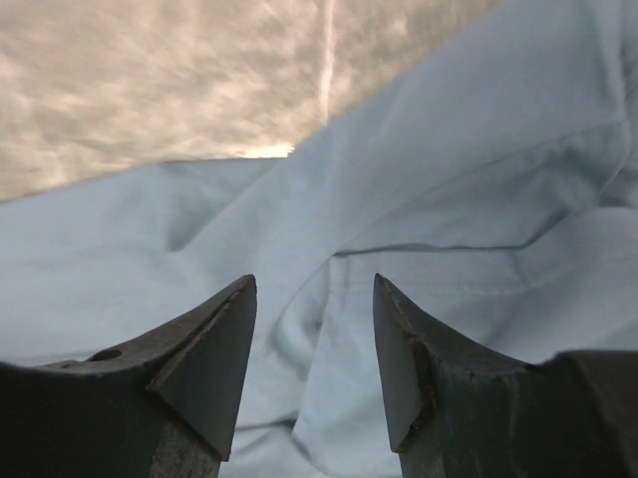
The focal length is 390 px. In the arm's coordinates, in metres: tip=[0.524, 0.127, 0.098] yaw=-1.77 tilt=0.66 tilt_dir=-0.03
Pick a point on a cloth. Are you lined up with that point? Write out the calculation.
Cloth: pixel (479, 184)
Going straight down, the gripper lands at: (337, 238)
Offset right in the picture: about 0.077 m
Offset up in the picture: about 0.032 m
Picture right, in the arm's axes = (cos(yaw), sin(yaw)) = (cos(-1.77), sin(-1.77)) = (-0.198, -0.980)
Picture up, in the arm's axes = (-sin(yaw), cos(yaw)) = (0.980, -0.198)
Move = offset right * picture right + offset up * picture up = 0.077 * (-0.198, -0.980) + 0.032 * (0.980, -0.198) = (0.016, -0.082) m
New position = tip + move = (0.524, 0.127) + (0.016, -0.082) = (0.540, 0.045) m
Distance to move = sqrt(0.016^2 + (-0.082)^2) = 0.084 m
Lined up (within 0.02 m)? 0.084 >= 0.02, so no
